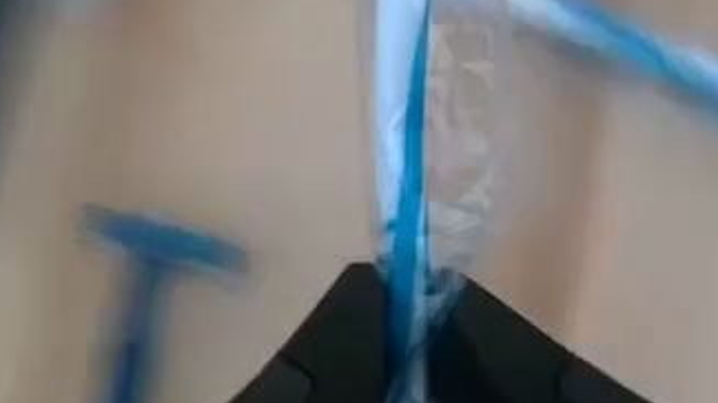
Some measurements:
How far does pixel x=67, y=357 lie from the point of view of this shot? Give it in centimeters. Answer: 19.5cm
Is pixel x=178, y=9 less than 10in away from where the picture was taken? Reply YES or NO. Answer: YES
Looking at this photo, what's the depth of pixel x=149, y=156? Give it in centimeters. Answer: 19.6cm
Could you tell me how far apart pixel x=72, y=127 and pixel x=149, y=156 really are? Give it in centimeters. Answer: 2.5cm
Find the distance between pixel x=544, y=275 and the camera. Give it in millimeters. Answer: 183mm
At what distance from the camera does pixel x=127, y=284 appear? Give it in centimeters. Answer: 19.4cm
